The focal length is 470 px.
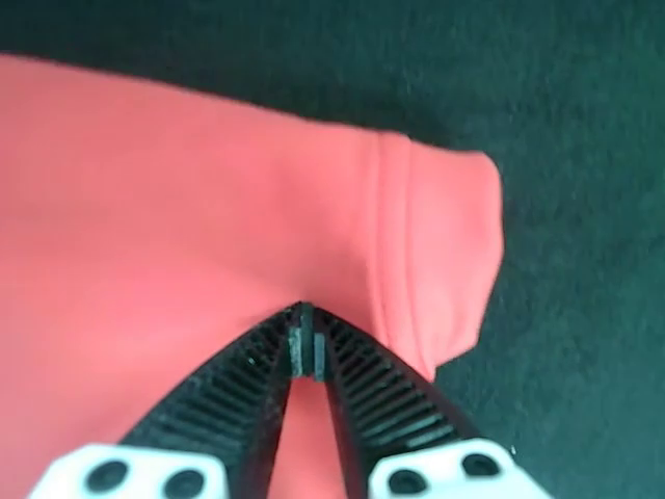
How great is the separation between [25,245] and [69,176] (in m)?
0.03

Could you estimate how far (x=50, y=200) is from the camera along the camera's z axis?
0.437 feet

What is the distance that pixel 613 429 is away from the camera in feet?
0.51

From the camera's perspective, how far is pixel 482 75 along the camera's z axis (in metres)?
0.13

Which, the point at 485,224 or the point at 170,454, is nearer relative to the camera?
the point at 170,454

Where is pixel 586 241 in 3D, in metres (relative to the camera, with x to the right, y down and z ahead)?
(0.077, 0.000, 0.141)

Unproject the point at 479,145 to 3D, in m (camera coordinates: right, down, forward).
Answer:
(0.044, -0.028, 0.135)

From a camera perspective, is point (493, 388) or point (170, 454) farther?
point (493, 388)

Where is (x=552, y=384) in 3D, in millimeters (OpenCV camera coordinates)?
(72, 45, 152)

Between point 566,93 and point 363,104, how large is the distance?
2.23 inches

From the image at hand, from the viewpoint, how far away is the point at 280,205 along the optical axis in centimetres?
13.1

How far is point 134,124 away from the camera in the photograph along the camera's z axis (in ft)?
0.42

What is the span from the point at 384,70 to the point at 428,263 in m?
0.06

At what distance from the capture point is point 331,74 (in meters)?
0.13

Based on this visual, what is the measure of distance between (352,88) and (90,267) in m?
0.09

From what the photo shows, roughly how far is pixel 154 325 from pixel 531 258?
0.11m

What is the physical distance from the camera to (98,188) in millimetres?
133

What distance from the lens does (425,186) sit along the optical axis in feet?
0.42

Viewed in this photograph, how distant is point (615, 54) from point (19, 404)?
0.20m

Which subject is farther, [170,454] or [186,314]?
[186,314]

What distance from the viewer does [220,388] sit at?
0.320ft
